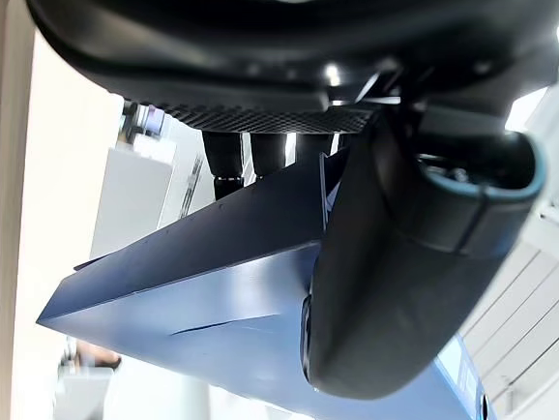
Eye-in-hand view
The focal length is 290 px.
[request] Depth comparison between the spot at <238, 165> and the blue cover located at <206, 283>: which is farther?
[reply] spot at <238, 165>
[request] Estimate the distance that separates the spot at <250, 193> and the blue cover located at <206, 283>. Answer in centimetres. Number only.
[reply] 4.2
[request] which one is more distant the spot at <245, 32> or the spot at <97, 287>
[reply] spot at <97, 287>
